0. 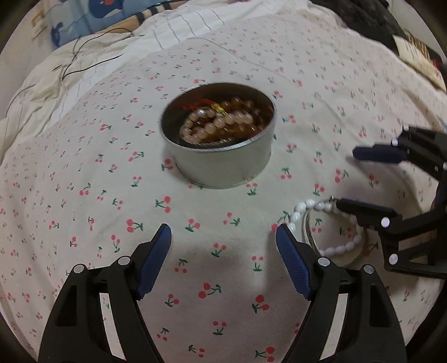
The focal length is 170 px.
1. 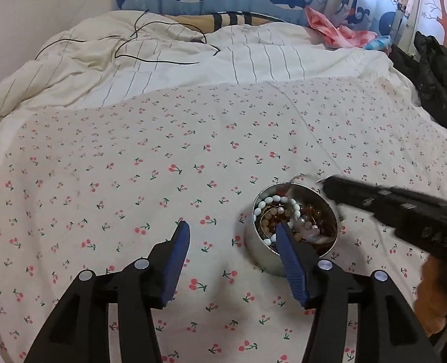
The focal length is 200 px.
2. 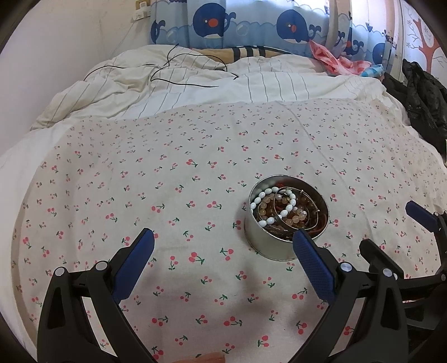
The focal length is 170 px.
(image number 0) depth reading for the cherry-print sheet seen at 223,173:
131 mm.
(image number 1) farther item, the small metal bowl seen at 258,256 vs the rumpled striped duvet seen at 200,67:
The rumpled striped duvet.
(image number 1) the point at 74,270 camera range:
178 mm.
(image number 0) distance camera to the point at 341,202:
115 mm.
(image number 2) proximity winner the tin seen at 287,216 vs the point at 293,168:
The tin seen at 287,216.
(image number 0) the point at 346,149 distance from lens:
145 mm.
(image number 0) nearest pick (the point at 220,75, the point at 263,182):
The point at 263,182.
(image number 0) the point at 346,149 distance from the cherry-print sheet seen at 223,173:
134 mm.
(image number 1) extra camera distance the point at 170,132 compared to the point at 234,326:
159 mm.
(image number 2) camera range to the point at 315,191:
198 mm.
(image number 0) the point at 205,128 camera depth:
134 mm.
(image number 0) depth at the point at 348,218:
121 mm.
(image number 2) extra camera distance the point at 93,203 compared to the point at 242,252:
46 mm.
